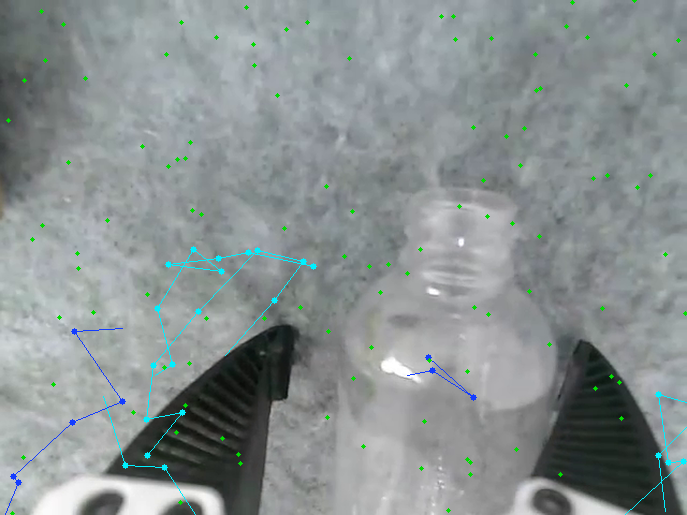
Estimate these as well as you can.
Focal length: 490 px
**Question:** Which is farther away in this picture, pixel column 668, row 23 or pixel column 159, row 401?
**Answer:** Pixel column 159, row 401.

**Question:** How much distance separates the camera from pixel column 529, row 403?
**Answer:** Around 4.3 in.

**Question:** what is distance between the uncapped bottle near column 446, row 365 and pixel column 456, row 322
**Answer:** Around 0.4 in.

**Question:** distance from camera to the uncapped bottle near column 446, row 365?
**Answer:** Around 4.2 in.

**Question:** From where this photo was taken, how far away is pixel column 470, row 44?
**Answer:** Around 3.6 in.

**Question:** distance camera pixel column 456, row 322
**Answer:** Around 4.1 in.

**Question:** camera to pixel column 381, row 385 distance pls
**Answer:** Around 4.3 in.

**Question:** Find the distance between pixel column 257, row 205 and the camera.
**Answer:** Around 4.1 in.

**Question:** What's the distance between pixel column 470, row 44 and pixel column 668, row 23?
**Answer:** Around 1.4 in.

